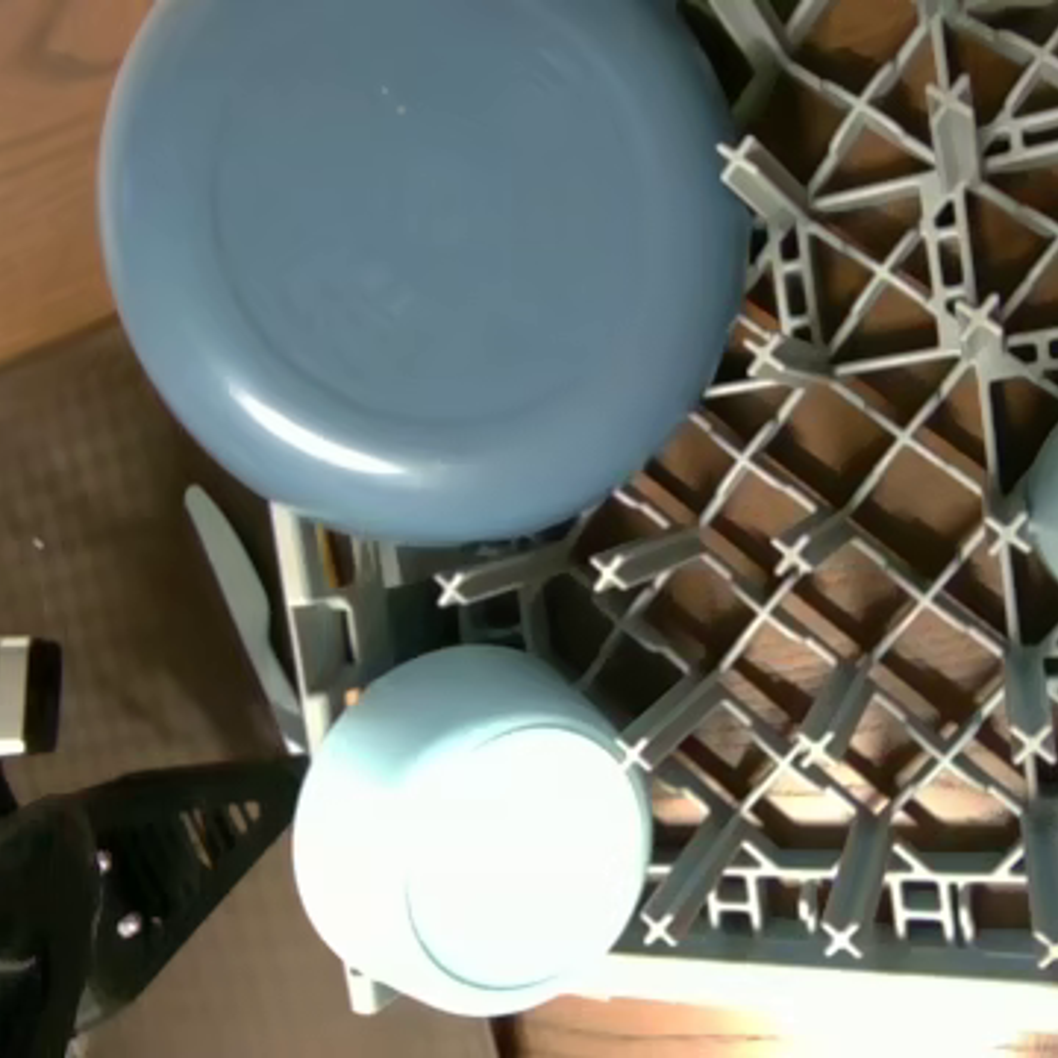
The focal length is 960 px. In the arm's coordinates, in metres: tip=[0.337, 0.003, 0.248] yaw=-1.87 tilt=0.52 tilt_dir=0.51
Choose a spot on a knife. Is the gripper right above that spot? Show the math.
Knife: pixel (242, 589)
Spot straight below the gripper: (880, 574)
Gap right in the picture: about -0.281 m
Gap up in the picture: about -0.022 m
Picture right, in the arm's axes = (cos(yaw), sin(yaw)) = (cos(-1.87), sin(-1.87)) = (-0.295, -0.956)
Picture up, in the arm's axes = (-sin(yaw), cos(yaw)) = (0.956, -0.295)
Move = gap right * picture right + gap up * picture up = -0.281 * (-0.295, -0.956) + (-0.022) * (0.956, -0.295) = (0.062, 0.275) m
New position = tip + move = (0.337, 0.003) + (0.062, 0.275) = (0.399, 0.278) m
Distance to move = sqrt(0.062^2 + 0.275^2) = 0.282 m
Lined up (within 0.02 m)? 0.282 >= 0.02, so no
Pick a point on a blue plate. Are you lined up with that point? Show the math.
Blue plate: pixel (424, 224)
Spot straight below the gripper: (880, 574)
Gap right in the picture: about -0.103 m
Gap up in the picture: about 0.101 m
Picture right, in the arm's axes = (cos(yaw), sin(yaw)) = (cos(-1.87), sin(-1.87)) = (-0.295, -0.956)
Picture up, in the arm's axes = (-sin(yaw), cos(yaw)) = (0.956, -0.295)
Move = gap right * picture right + gap up * picture up = -0.103 * (-0.295, -0.956) + 0.101 * (0.956, -0.295) = (0.127, 0.069) m
New position = tip + move = (0.337, 0.003) + (0.127, 0.069) = (0.464, 0.072) m
Distance to move = sqrt(0.127^2 + 0.069^2) = 0.145 m
Lined up (within 0.02 m)? 0.145 >= 0.02, so no
